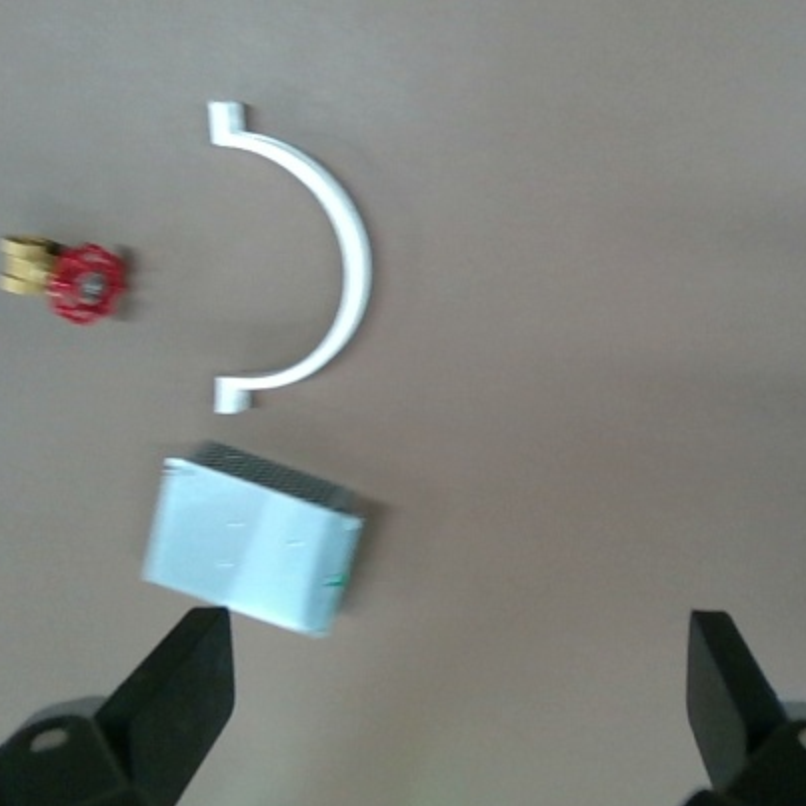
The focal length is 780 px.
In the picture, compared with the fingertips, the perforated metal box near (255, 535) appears higher.
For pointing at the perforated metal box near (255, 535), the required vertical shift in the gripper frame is down.
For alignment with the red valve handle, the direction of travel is left.
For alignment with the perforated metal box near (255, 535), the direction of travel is left.
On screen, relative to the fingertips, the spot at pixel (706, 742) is lower.
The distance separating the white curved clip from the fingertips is 0.383 m.
